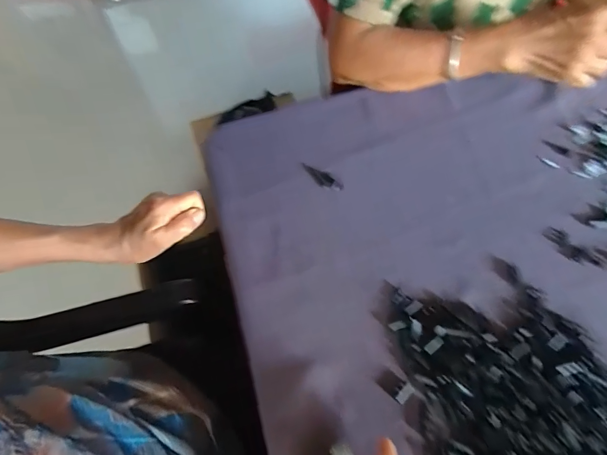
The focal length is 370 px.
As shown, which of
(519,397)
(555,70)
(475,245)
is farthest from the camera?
(555,70)

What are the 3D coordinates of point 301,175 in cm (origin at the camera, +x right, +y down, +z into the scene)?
(-0.3, -6.6, 45.8)

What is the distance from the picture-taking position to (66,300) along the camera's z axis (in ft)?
1.385

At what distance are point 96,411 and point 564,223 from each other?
0.476 m

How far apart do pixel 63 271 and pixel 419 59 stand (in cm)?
51.2

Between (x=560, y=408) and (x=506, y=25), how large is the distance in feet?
1.353

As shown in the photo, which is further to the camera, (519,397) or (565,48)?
(565,48)

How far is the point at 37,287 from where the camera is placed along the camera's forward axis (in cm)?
41.1

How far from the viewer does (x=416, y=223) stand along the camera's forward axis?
410mm

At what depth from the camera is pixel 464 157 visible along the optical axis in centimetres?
45.3

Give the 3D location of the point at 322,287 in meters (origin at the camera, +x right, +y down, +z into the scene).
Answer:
(0.020, 0.063, 0.384)

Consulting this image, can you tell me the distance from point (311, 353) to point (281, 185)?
203 millimetres

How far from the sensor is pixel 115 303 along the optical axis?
415 millimetres

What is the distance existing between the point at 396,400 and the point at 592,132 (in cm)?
41.7

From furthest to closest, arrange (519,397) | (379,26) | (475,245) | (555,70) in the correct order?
(379,26)
(555,70)
(475,245)
(519,397)

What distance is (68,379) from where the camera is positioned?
29.6 centimetres

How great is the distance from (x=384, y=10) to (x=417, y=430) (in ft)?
1.604

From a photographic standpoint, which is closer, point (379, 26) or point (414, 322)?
point (414, 322)

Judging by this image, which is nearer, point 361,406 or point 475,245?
point 361,406

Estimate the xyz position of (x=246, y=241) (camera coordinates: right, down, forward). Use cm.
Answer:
(-6.4, 1.6, 41.0)

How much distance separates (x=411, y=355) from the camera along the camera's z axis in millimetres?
336

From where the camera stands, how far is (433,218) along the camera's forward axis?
0.410 meters

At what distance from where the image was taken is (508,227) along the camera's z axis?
399 millimetres
